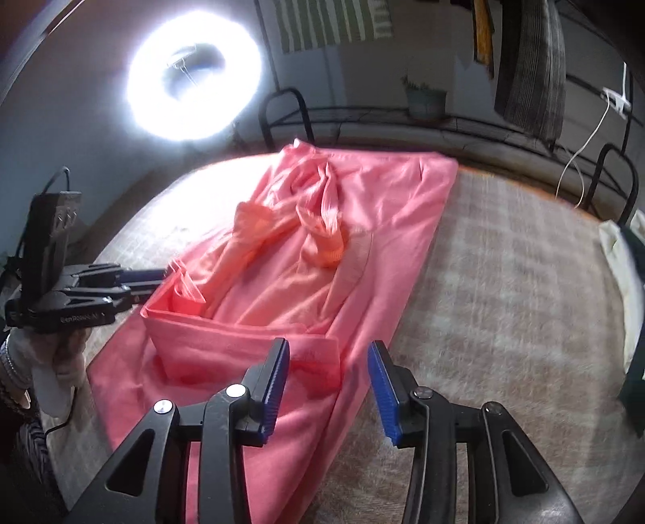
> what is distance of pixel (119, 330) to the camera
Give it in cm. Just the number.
18.5
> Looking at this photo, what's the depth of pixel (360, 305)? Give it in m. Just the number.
0.158
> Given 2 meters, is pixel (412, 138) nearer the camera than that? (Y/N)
Y
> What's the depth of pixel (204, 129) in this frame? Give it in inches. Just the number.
15.5
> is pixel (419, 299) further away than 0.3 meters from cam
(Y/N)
N
